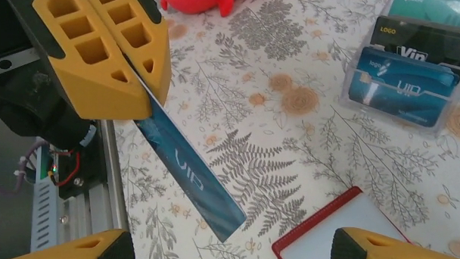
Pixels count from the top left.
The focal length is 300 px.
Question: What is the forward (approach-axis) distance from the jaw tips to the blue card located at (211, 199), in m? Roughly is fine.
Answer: 0.03 m

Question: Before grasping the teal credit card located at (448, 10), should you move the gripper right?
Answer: yes

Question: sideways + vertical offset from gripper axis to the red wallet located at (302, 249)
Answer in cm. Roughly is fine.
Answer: right 6 cm, down 14 cm

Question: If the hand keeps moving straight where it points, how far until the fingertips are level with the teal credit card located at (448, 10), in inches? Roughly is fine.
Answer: 10 in

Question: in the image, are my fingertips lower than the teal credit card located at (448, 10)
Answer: yes

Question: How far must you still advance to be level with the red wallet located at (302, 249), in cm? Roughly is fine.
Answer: 13 cm

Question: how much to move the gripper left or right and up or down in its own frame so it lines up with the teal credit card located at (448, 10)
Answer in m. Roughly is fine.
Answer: right 0.22 m, up 0.05 m

